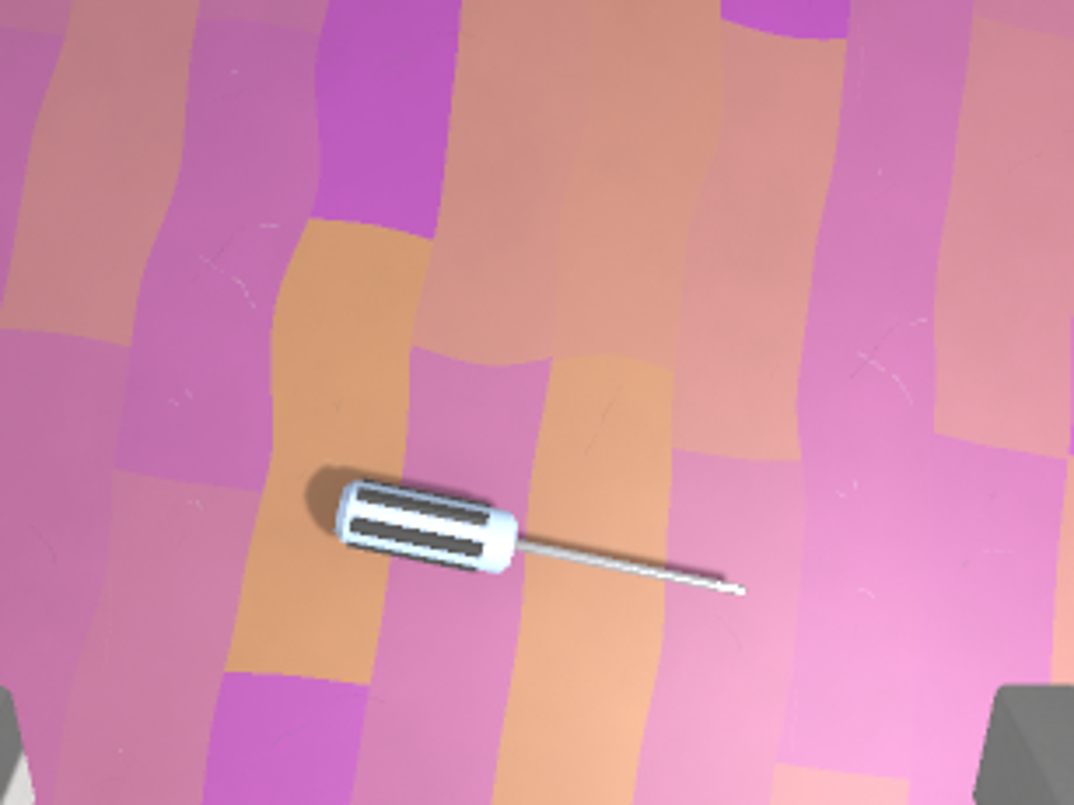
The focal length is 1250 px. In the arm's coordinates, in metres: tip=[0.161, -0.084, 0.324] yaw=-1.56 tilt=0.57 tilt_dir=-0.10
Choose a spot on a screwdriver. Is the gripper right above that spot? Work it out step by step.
Screwdriver: pixel (460, 533)
Going straight down, the gripper lands at: (445, 576)
Gap right in the image: about 0.004 m
Gap up in the image: about 0.015 m
Image right, in the arm's axes = (cos(yaw), sin(yaw)) = (cos(-1.56), sin(-1.56)) = (0.011, -1.000)
Image up, in the arm's axes = (-sin(yaw), cos(yaw)) = (1.000, 0.011)
Move = gap right * image right + gap up * image up = 0.004 * (0.011, -1.000) + 0.015 * (1.000, 0.011) = (0.015, -0.004) m
New position = tip + move = (0.161, -0.084) + (0.015, -0.004) = (0.176, -0.088) m
Distance to move = sqrt(0.015^2 + (-0.004)^2) = 0.016 m
Lined up (within 0.02 m)? 0.016 < 0.02, so yes
